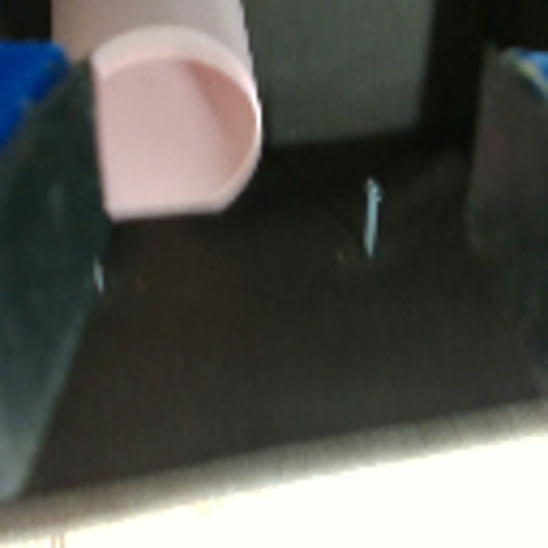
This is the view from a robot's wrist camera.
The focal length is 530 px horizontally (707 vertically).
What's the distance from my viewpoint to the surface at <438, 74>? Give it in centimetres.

31.2 centimetres.

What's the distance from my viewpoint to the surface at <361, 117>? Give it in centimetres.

31.4 centimetres.

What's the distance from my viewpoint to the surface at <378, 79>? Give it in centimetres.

30.8 centimetres.

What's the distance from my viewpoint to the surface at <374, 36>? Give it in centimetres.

29.9 centimetres.

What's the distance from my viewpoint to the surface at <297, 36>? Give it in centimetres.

29.2 centimetres.

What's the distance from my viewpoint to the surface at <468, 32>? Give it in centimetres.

30.6 centimetres.

